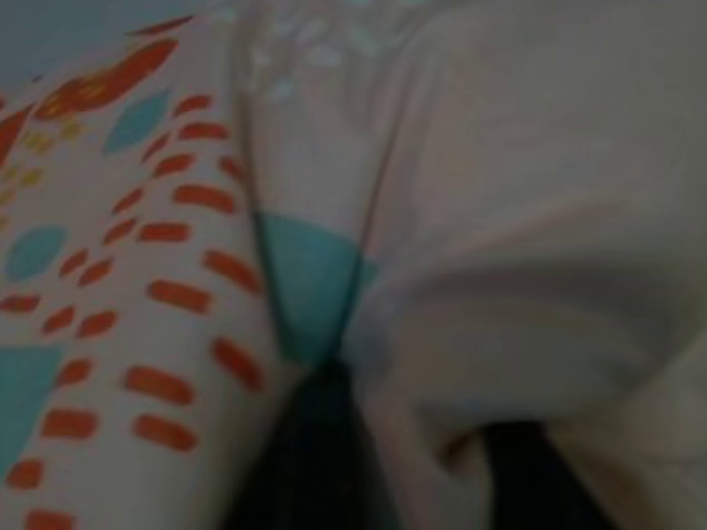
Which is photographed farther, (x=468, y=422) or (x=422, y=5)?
(x=422, y=5)

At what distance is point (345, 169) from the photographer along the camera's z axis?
102 mm

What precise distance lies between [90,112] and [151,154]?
3.5 cm

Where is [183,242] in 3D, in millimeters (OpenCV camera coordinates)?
(-23, -3, 91)

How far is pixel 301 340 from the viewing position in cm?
9.3

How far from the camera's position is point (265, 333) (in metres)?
0.089

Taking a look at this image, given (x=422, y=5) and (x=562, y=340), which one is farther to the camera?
(x=422, y=5)

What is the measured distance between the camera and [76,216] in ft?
0.385

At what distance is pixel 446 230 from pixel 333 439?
30mm

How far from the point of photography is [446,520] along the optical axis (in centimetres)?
7.5

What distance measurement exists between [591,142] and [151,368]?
6.1cm

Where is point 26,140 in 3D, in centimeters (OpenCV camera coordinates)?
(-6.9, -2.6, 14.3)

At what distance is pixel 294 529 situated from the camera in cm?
6.8

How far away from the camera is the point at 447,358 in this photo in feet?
0.266

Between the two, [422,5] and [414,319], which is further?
[422,5]

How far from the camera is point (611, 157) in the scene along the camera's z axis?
0.282ft

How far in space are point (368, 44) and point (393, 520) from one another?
3.14 inches

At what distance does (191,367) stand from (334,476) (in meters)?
0.020

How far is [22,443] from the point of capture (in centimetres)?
7.6

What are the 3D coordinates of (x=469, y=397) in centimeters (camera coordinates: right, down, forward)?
(1.4, 1.6, 8.0)

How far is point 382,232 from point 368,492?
0.121ft
